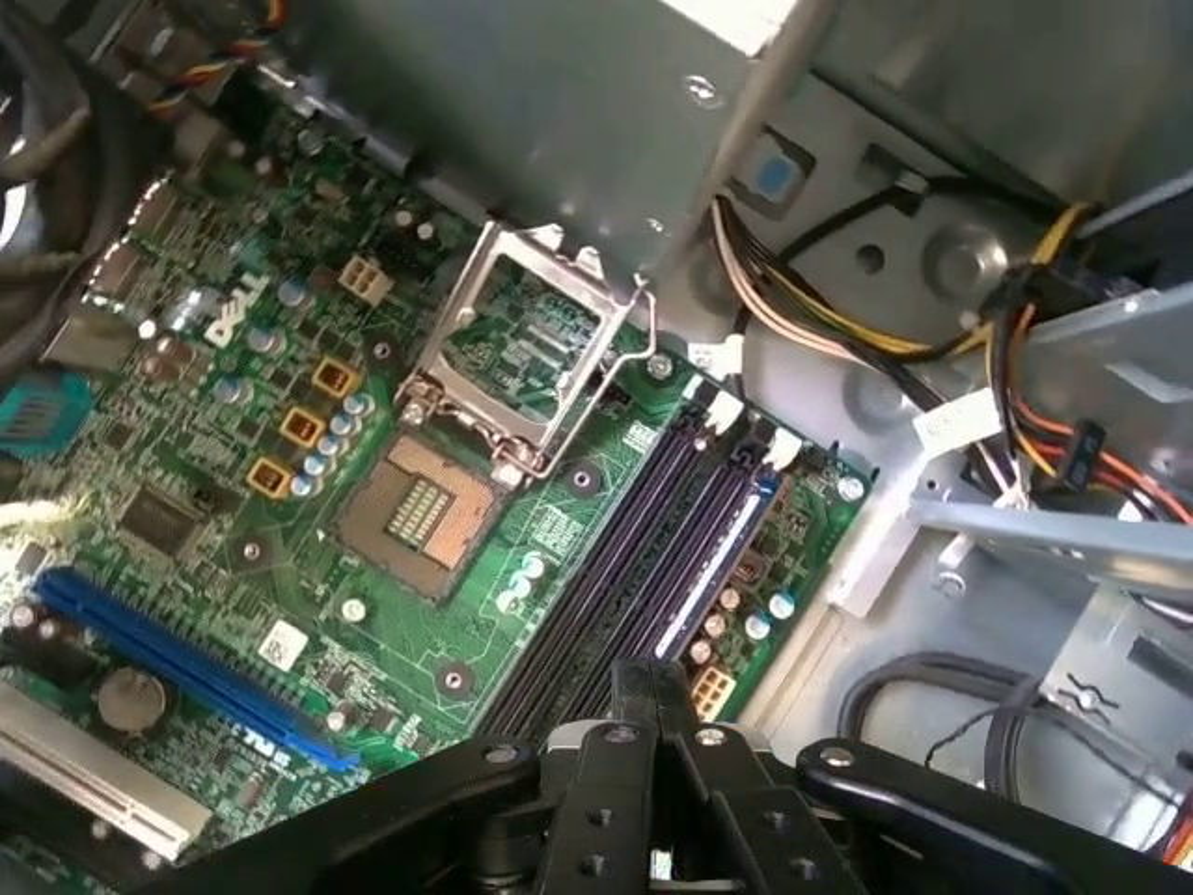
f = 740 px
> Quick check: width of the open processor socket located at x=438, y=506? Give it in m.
0.041 m
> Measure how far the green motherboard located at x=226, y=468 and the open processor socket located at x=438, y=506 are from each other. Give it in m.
0.068 m
